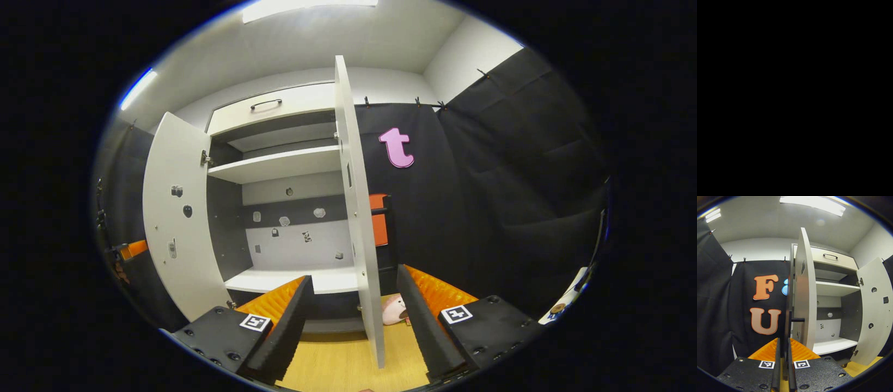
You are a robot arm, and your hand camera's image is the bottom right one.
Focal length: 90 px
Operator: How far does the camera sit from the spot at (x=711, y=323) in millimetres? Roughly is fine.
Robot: 481 mm
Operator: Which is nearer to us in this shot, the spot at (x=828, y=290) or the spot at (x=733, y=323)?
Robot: the spot at (x=828, y=290)
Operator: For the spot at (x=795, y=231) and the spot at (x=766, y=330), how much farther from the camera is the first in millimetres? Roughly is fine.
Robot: 751 mm
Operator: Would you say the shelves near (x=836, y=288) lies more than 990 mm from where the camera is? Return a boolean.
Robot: false
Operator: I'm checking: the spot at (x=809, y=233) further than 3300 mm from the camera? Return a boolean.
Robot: false
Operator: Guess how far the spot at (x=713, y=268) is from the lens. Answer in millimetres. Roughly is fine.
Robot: 543 mm
